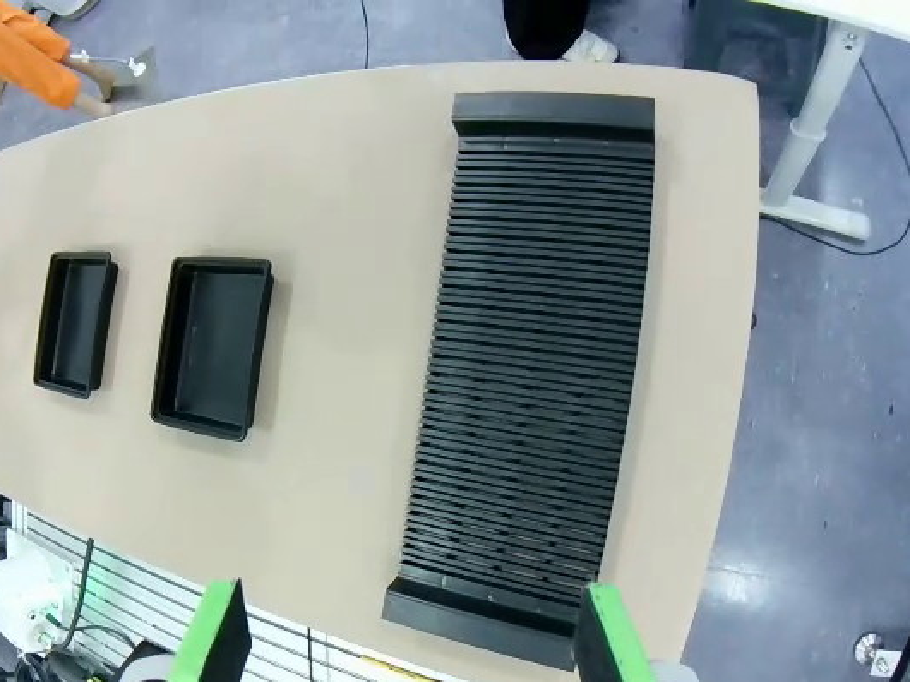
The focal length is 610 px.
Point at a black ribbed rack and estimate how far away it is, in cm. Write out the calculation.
Pixel: (533, 350)
Edges: (431, 359), (631, 387)
Size in pixels = sqrt((631 - 431)^2 + (387 - 359)^2) = 202 px
Physical size ≈ 17.6 cm
Distance from the camera = focal length * physical size / size in pixels = 610 * 17.6 / 202 = 53.1 cm
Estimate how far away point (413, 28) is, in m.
1.481
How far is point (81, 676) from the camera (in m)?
0.930
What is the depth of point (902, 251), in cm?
104.5
